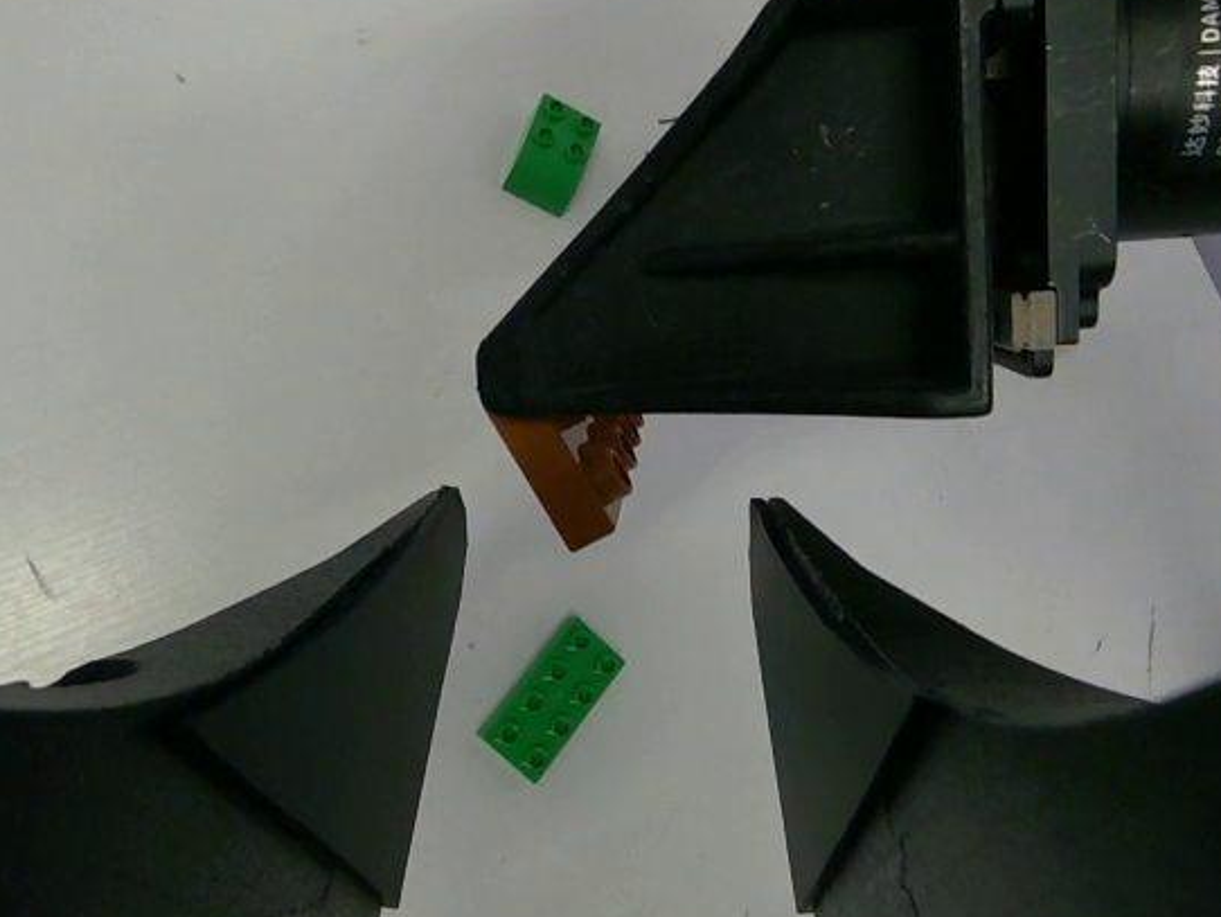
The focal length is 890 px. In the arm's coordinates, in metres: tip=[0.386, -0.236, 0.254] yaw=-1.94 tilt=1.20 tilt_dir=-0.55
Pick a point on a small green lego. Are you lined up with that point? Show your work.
Small green lego: pixel (553, 152)
Spot straight below the gripper: (588, 515)
Error right in the picture ≈ 0.055 m (measured parallel to the ground, though from here the point appears left of the landing spot)
Error up in the picture ≈ 0.206 m
Picture right, in the arm's axes = (cos(yaw), sin(yaw)) = (cos(-1.94), sin(-1.94)) = (-0.361, -0.933)
Picture up, in the arm's axes = (-sin(yaw), cos(yaw)) = (0.933, -0.361)
Move = error right × picture right + error up × picture up = 0.055 × (-0.361, -0.933) + 0.206 × (0.933, -0.361) = (0.172, -0.126) m
Target = tip + move = (0.386, -0.236) + (0.172, -0.126) = (0.558, -0.362) m
Distance to move = √(0.172² + (-0.126)²) = 0.213 m
Lined up (within 0.02 m)? 0.213 ≥ 0.02, so no
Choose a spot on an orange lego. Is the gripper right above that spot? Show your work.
Orange lego: pixel (575, 485)
Spot straight below the gripper: (588, 515)
Error right in the picture ≈ -0.003 m
Error up in the picture ≈ 0.005 m
Picture right, in the arm's axes = (cos(yaw), sin(yaw)) = (cos(-1.94), sin(-1.94)) = (-0.361, -0.933)
Picture up, in the arm's axes = (-sin(yaw), cos(yaw)) = (0.933, -0.361)
Move = error right × picture right + error up × picture up = -0.003 × (-0.361, -0.933) + 0.005 × (0.933, -0.361) = (0.006, 0.001) m
Target = tip + move = (0.386, -0.236) + (0.006, 0.001) = (0.392, -0.235) m
Distance to move = √(0.006² + 0.001²) = 0.006 m
Lined up (within 0.02 m)? 0.006 < 0.02, so yes
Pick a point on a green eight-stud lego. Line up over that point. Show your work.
Green eight-stud lego: pixel (553, 697)
Spot straight below the gripper: (588, 515)
Error right in the picture ≈ 0.073 m (measured parallel to the ground, though from here the point appears left of the landing spot)
Error up in the picture ≈ -0.041 m
Picture right, in the arm's axes = (cos(yaw), sin(yaw)) = (cos(-1.94), sin(-1.94)) = (-0.361, -0.933)
Picture up, in the arm's axes = (-sin(yaw), cos(yaw)) = (0.933, -0.361)
Move = error right × picture right + error up × picture up = 0.073 × (-0.361, -0.933) + (-0.041) × (0.933, -0.361) = (-0.065, -0.053) m
Target = tip + move = (0.386, -0.236) + (-0.065, -0.053) = (0.321, -0.289) m
Distance to move = √((-0.065)² + (-0.053)²) = 0.084 m
Lined up already (within 0.02 m)? 0.084 ≥ 0.02, so no
